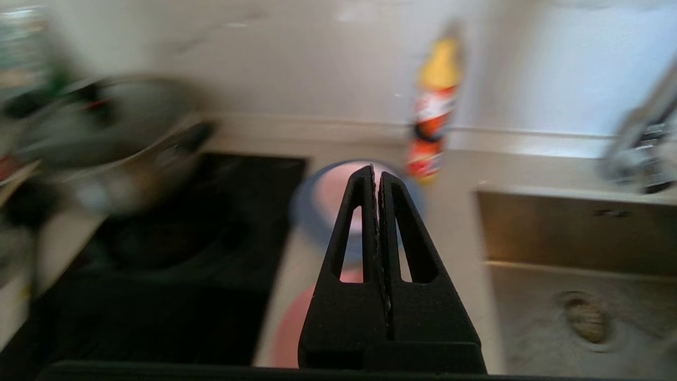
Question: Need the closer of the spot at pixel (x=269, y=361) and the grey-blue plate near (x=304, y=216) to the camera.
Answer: That would be the spot at pixel (x=269, y=361).

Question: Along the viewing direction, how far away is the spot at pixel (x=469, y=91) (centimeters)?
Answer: The camera is 57.8 centimeters from the spot at pixel (x=469, y=91).

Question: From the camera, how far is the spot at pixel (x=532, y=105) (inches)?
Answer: Looks like 23.0 inches.

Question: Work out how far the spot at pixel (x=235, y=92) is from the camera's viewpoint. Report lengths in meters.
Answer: 0.626 meters from the camera.

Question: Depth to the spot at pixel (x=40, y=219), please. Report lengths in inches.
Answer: About 22.1 inches from the camera.

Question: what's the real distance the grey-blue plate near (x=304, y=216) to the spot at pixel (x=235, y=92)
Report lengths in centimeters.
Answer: Somewhere around 28.0 centimeters.

